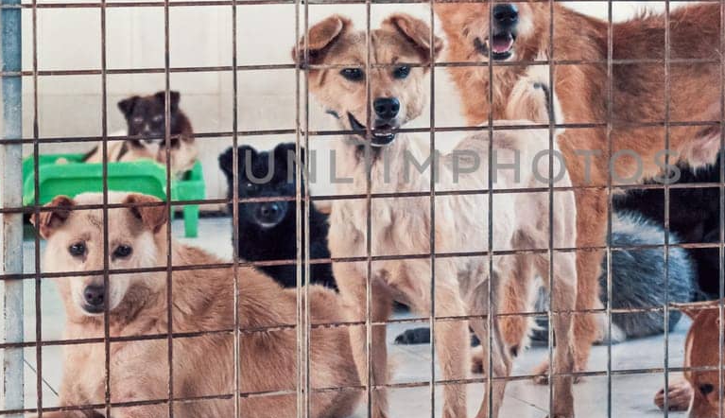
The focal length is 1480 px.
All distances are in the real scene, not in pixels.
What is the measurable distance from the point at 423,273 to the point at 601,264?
1.87m

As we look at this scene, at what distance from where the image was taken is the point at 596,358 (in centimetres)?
628

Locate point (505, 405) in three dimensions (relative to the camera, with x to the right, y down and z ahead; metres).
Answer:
(0.52, 0.71, 5.35)

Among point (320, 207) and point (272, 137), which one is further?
point (272, 137)

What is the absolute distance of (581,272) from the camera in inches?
219

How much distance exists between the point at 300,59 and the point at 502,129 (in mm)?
690

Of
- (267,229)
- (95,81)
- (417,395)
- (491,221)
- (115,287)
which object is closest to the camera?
(491,221)

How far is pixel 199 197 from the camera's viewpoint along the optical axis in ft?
32.6

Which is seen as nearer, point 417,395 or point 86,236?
point 86,236

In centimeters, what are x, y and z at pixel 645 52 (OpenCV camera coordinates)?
(112, -62, 578)

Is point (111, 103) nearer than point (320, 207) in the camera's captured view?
No

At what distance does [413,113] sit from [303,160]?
0.49m

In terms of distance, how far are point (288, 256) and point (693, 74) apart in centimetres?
223

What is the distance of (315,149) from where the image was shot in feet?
26.6

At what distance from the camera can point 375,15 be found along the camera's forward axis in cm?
947

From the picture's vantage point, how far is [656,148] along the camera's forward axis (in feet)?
19.3

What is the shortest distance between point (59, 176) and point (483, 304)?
502cm

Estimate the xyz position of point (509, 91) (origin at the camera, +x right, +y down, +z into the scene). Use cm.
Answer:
(52, -42, 519)

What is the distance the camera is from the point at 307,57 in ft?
13.7

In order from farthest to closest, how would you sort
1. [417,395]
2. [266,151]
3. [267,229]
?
[266,151], [267,229], [417,395]

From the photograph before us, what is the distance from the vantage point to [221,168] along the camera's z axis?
809 centimetres

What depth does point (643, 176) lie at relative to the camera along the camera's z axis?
6.00m

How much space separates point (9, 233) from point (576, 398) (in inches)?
96.4
